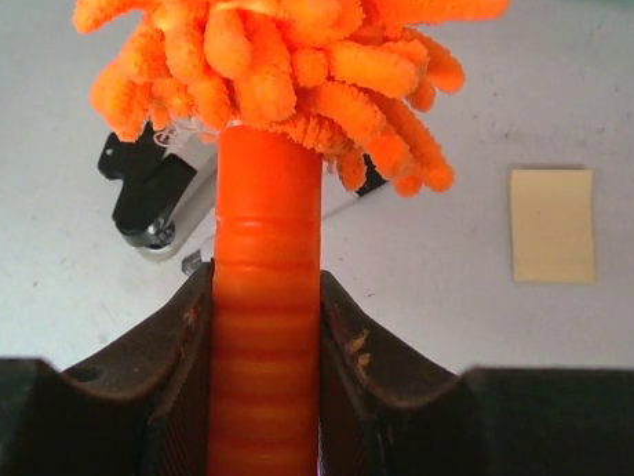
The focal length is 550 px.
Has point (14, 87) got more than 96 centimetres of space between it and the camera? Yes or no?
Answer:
No.
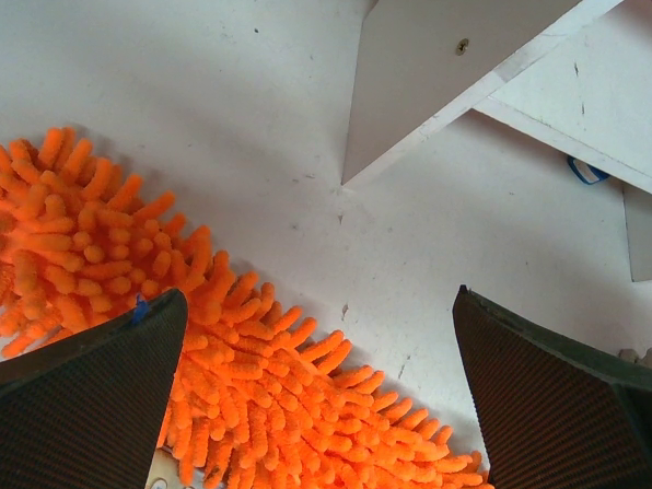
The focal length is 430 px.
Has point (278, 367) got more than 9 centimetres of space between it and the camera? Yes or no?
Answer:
Yes.
